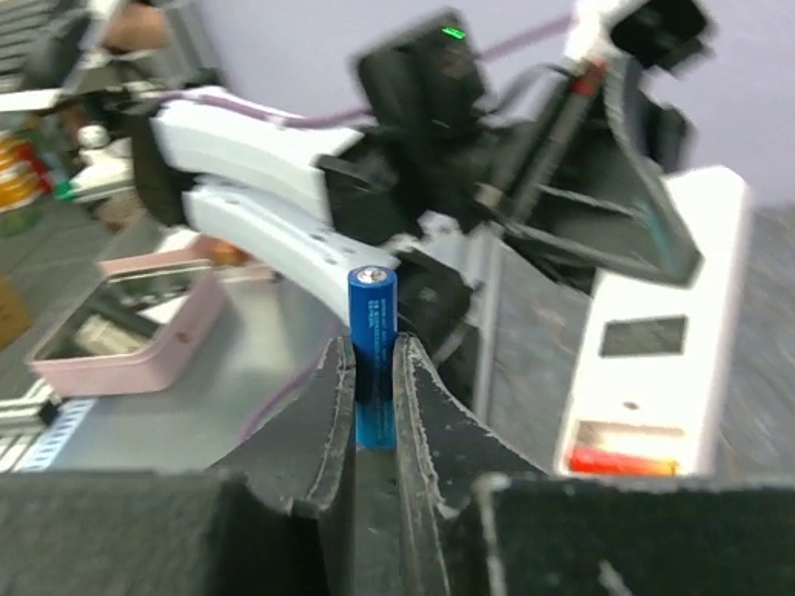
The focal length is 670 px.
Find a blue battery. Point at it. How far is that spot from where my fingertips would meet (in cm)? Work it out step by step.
Where the fingertips would meet: pixel (377, 349), depth ≈ 14.9 cm
Blue battery: pixel (372, 341), depth ≈ 13.6 cm
Forward = object depth − fingertip depth = 13.6 − 14.9 = -1.3 cm
Right of the fingertips ≈ -0.1 cm
Down from the fingertips ≈ -0.3 cm
Total distance = √(forward² + right² + down²) = √((-1.3)² + (-0.1)² + (-0.3)²) = 1.3 cm
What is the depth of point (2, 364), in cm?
243.4
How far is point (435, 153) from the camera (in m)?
0.39
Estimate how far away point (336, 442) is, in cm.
8.7
